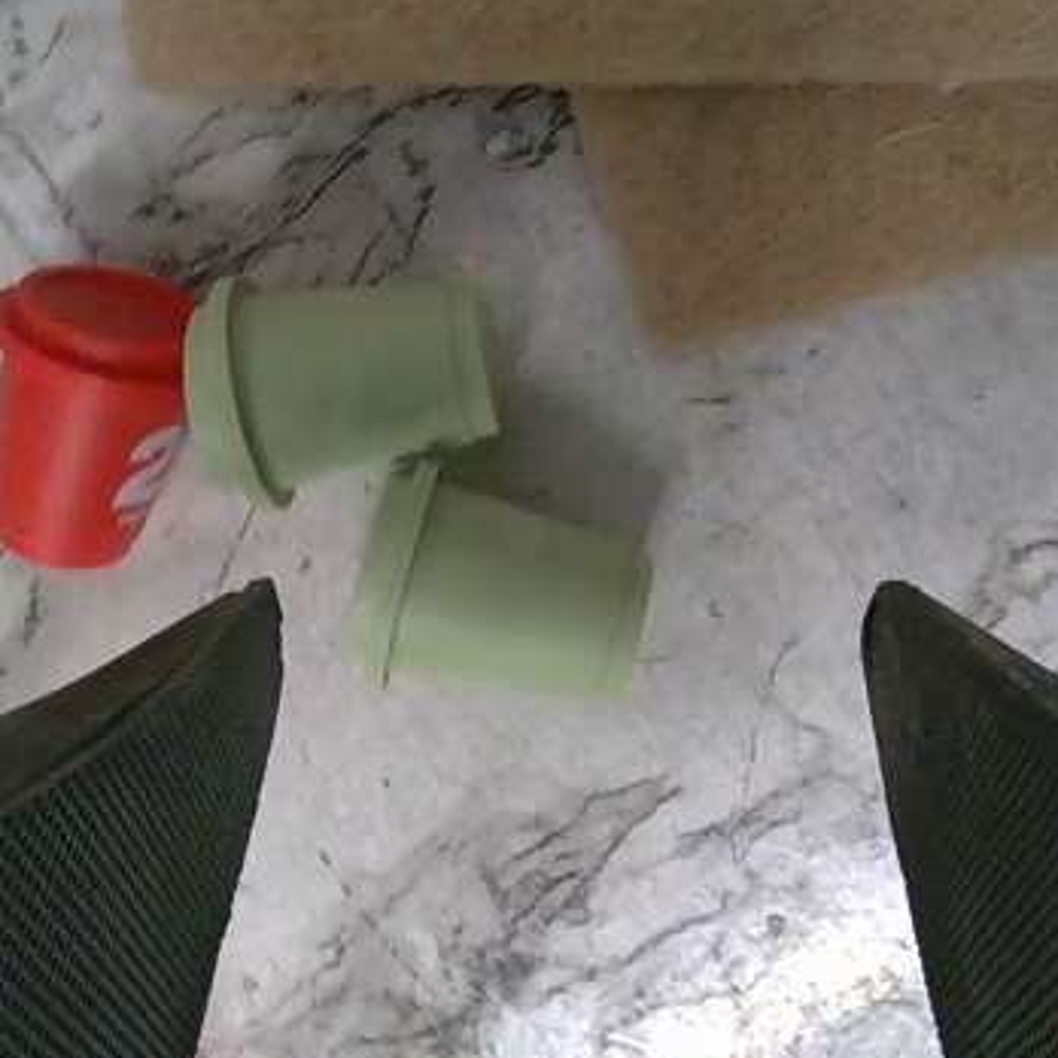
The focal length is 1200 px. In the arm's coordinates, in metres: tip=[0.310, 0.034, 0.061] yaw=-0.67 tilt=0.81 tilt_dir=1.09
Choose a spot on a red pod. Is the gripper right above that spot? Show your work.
Red pod: pixel (86, 439)
Where the gripper would land: (589, 585)
Offset right in the image ≈ -0.075 m
Offset up in the image ≈ 0.021 m
Image right, in the arm's axes = (cos(yaw), sin(yaw)) = (cos(-0.67), sin(-0.67)) = (0.784, -0.621)
Image up, in the arm's axes = (-sin(yaw), cos(yaw)) = (0.621, 0.784)
Move = offset right × image right + offset up × image up = -0.075 × (0.784, -0.621) + 0.021 × (0.621, 0.784) = (-0.046, 0.063) m
New position = tip + move = (0.310, 0.034) + (-0.046, 0.063) = (0.264, 0.097) m
Length of the move = √((-0.046)² + 0.063²) = 0.078 m
Lined up (within 0.02 m)? 0.078 ≥ 0.02, so no
